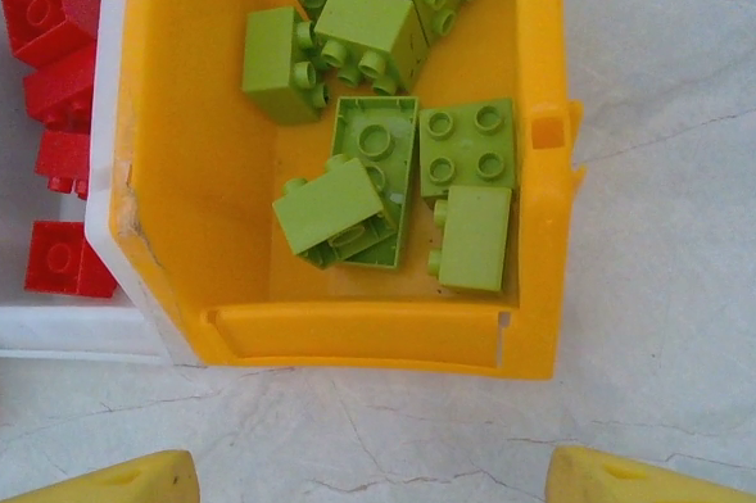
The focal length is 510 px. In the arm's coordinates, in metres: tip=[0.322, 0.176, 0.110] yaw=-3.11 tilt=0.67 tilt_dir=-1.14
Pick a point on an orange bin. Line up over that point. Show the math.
Orange bin: at (343, 335)
Where the gripper would land: (448, 418)
Gap right in the picture ≈ -0.025 m
Gap up in the picture ≈ 0.030 m
Picture right, in the arm's axes = (cos(yaw), sin(yaw)) = (cos(-3.11), sin(-3.11)) = (-1.000, -0.032)
Picture up, in the arm's axes = (-sin(yaw), cos(yaw)) = (0.032, -1.000)
Move = gap right × picture right + gap up × picture up = -0.025 × (-1.000, -0.032) + 0.030 × (0.032, -1.000) = (0.026, -0.029) m
New position = tip + move = (0.322, 0.176) + (0.026, -0.029) = (0.348, 0.147) m
Distance to move = √(0.026² + (-0.029)²) = 0.039 m
Already lined up (within 0.02 m)? 0.039 ≥ 0.02, so no
